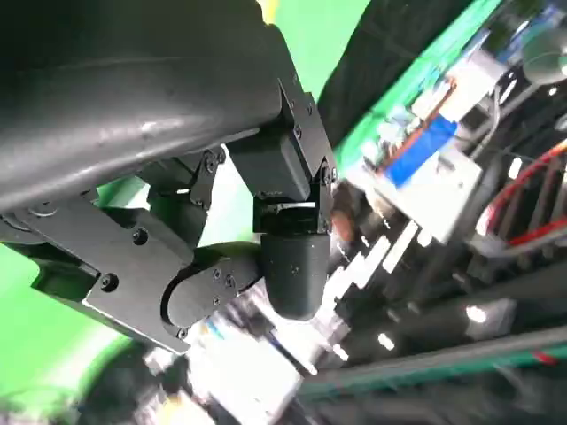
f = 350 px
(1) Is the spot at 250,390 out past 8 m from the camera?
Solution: No.
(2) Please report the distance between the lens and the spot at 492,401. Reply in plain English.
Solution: About 2.93 m.
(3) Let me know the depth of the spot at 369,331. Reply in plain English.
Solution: Its depth is about 4.89 m.
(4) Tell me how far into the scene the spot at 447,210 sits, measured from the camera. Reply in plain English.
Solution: About 1.48 m from the camera.
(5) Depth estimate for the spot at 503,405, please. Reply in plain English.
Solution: The camera is 2.84 m from the spot at 503,405.
